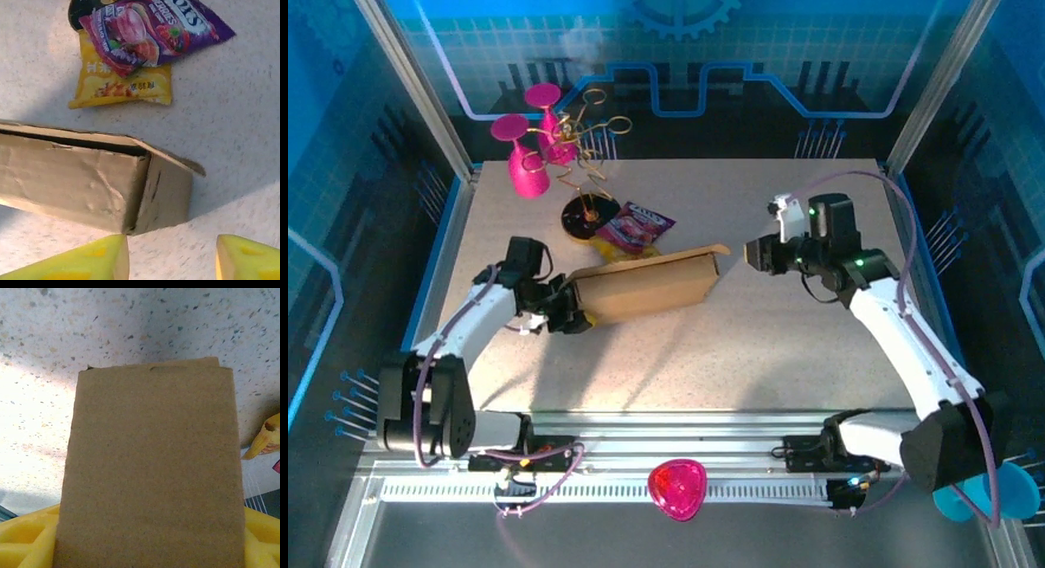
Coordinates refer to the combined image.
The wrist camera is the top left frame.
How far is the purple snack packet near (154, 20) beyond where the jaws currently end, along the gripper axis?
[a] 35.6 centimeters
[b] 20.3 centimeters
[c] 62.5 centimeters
[a]
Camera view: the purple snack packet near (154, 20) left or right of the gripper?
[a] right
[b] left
[b]
